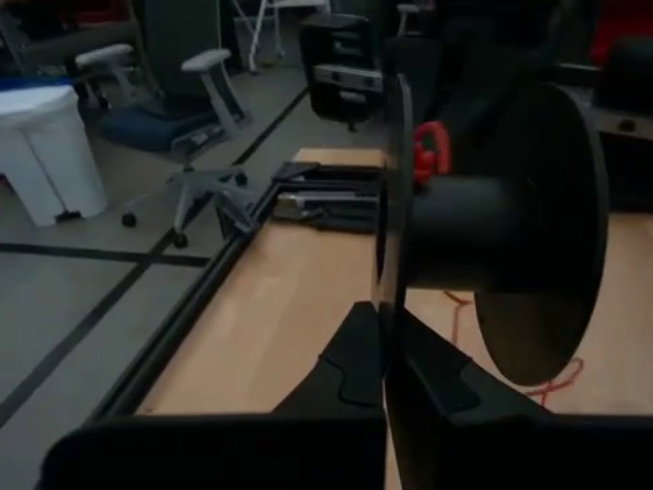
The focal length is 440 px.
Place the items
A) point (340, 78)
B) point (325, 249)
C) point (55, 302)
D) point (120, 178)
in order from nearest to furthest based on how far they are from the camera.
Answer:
point (340, 78), point (325, 249), point (55, 302), point (120, 178)

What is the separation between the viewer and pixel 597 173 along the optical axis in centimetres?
9.1

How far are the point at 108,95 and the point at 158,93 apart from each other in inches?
75.38

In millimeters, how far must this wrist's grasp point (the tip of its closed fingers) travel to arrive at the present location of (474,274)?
27

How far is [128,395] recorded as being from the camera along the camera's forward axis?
1.169ft

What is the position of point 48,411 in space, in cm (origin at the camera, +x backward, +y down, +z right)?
(-131.0, 48.9, -81.4)

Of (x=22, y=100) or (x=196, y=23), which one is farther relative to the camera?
(x=22, y=100)

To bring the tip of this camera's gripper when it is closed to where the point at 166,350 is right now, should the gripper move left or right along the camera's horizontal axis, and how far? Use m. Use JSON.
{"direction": "left", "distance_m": 0.158}

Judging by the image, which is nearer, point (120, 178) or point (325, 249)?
point (325, 249)

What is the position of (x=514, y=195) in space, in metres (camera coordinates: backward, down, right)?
(-0.111, -0.013, 0.049)

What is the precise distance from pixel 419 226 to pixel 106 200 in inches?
100.95

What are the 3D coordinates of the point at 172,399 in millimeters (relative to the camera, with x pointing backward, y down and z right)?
(-369, 129, -128)

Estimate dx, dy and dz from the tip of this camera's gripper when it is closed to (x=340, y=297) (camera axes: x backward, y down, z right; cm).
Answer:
(-34.7, 3.4, 0.0)

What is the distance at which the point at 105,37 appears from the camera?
9.864ft

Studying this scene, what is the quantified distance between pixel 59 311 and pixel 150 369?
1.578 m

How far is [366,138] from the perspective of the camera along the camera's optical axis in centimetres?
285.5

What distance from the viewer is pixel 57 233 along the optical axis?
2.183 meters

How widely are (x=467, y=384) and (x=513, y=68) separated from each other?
16.3cm

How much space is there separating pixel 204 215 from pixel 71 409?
109.1 cm

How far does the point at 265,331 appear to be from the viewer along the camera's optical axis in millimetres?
424

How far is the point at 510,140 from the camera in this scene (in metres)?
0.127

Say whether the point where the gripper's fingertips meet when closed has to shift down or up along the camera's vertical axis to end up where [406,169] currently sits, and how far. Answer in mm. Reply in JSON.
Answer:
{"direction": "up", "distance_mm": 35}

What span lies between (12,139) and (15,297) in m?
0.728

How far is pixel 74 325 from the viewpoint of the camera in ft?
5.289

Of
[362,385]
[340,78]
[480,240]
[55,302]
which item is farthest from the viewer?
[55,302]

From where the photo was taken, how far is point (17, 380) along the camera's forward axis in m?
1.425

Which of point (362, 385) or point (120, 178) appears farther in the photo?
point (120, 178)
